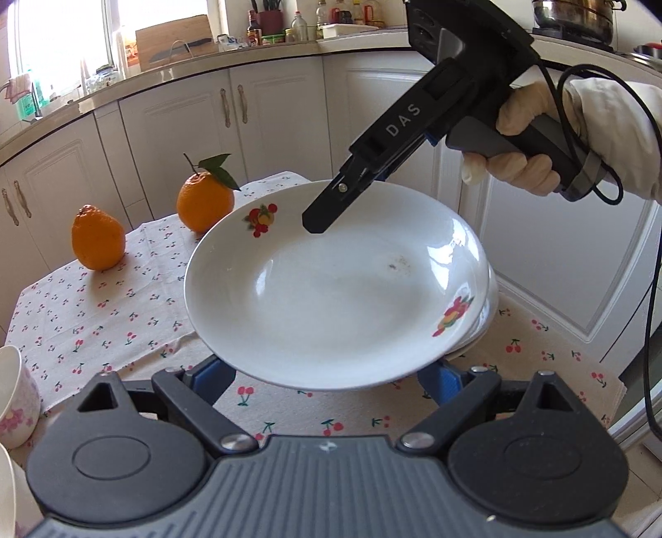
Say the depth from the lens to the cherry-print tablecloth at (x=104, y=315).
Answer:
11.1 inches.
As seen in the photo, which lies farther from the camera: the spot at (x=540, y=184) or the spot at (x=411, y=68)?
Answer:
The spot at (x=411, y=68).
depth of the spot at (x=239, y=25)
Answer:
42.1 inches.
